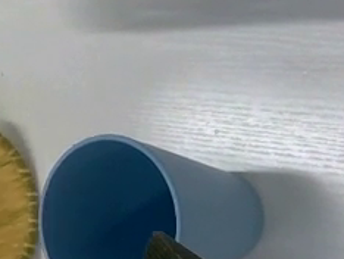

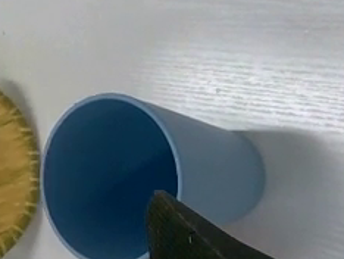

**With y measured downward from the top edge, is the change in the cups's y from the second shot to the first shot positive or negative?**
positive

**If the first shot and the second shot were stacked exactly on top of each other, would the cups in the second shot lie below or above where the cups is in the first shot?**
above

